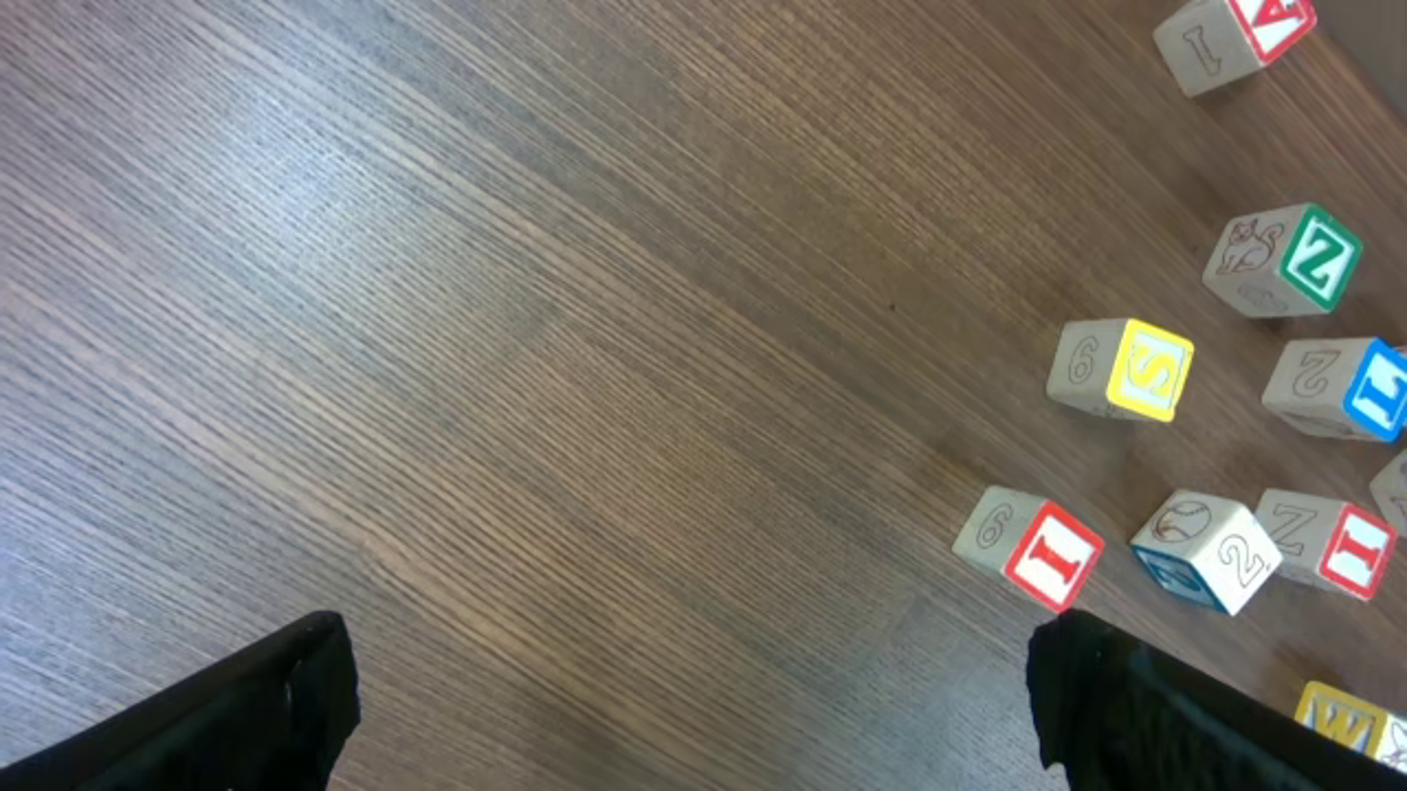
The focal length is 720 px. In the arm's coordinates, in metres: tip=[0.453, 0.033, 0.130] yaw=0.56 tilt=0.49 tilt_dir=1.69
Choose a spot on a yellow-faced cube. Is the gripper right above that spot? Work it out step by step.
Yellow-faced cube: at (1122, 365)
Spot straight below the gripper: (607, 492)
Gap right in the picture ≈ 0.170 m
Gap up in the picture ≈ 0.043 m
Picture right, in the arm's axes = (cos(yaw), sin(yaw)) = (cos(0.56), sin(0.56)) = (0.847, 0.531)
Picture up, in the arm's axes = (-sin(yaw), cos(yaw)) = (-0.531, 0.847)
Move = gap right · picture right + gap up · picture up = 0.170 · (0.847, 0.531) + 0.043 · (-0.531, 0.847) = (0.121, 0.127) m
Goal = tip + move = (0.453, 0.033) + (0.121, 0.127) = (0.574, 0.160) m
Distance to move = √(0.121² + 0.127²) = 0.175 m
Lined up (within 0.02 m)? 0.175 ≥ 0.02, so no
